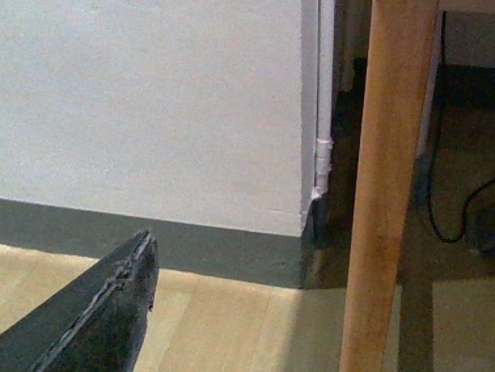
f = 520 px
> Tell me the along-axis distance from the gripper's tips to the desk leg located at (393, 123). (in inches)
9.2 inches
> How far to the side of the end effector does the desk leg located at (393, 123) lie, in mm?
right 43 millimetres
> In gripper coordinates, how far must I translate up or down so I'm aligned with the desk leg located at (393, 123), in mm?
down 94 millimetres
